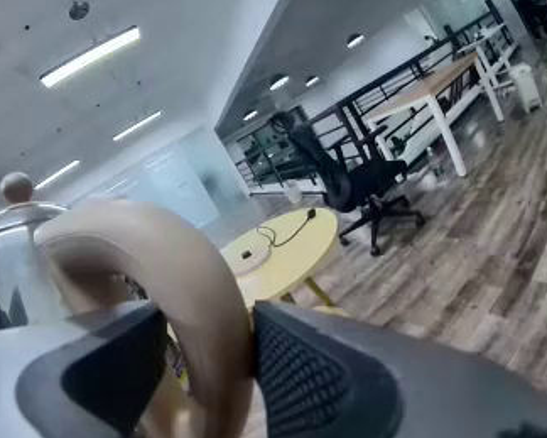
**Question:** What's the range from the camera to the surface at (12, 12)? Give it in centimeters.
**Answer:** It's roughly 114.7cm from the lens.

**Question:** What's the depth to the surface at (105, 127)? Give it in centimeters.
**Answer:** Close to 482.7cm.

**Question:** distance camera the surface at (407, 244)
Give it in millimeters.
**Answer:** I'd say 1680mm.

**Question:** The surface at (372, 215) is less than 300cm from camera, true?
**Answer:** yes

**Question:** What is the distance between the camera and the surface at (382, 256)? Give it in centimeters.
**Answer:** I'd estimate 173.2cm.

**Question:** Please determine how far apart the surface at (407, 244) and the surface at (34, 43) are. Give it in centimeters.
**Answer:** Around 424.5cm.

